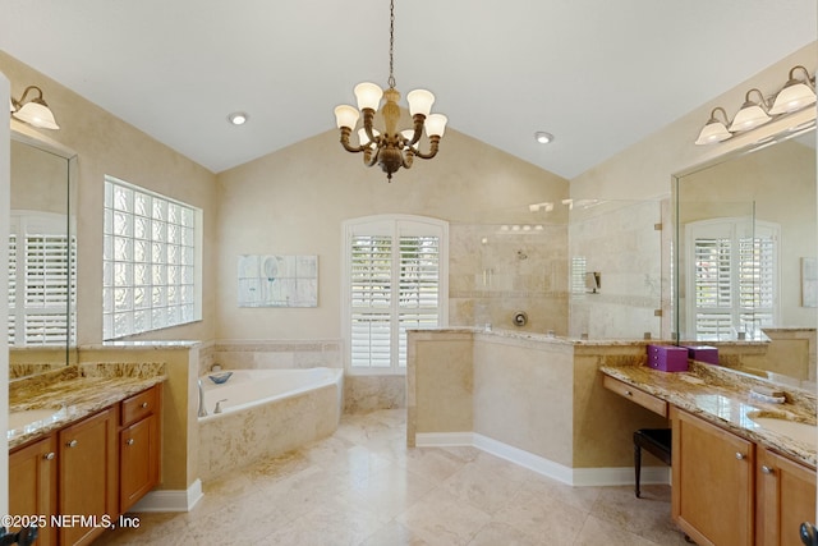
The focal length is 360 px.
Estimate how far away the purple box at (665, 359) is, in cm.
239.1
